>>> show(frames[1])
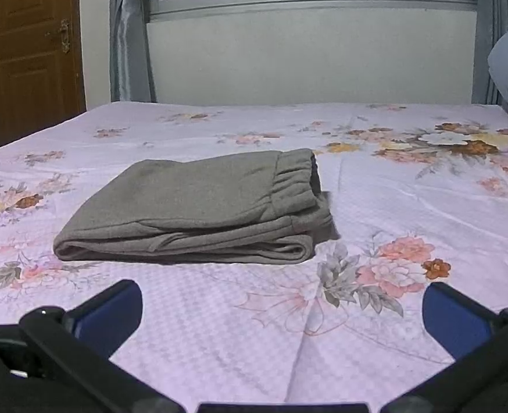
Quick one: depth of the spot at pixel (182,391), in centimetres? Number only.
26.9

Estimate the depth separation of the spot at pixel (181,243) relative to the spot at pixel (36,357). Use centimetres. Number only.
34.9

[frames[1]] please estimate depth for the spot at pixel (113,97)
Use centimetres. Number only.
192.7

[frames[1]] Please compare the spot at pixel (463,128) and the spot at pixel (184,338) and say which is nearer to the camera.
spot at pixel (184,338)

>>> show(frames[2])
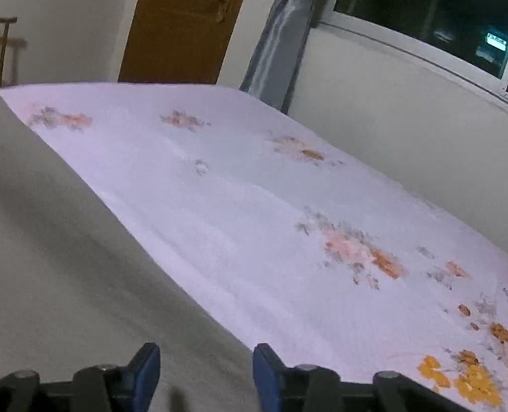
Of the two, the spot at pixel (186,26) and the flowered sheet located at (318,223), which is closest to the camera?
flowered sheet located at (318,223)

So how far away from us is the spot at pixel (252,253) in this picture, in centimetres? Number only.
36.7

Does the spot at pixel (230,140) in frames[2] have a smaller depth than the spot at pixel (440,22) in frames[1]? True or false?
True

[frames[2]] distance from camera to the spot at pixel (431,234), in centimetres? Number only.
64.6

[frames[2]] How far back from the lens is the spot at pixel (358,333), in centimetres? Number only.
30.7

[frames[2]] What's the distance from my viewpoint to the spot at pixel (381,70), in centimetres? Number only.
137.3

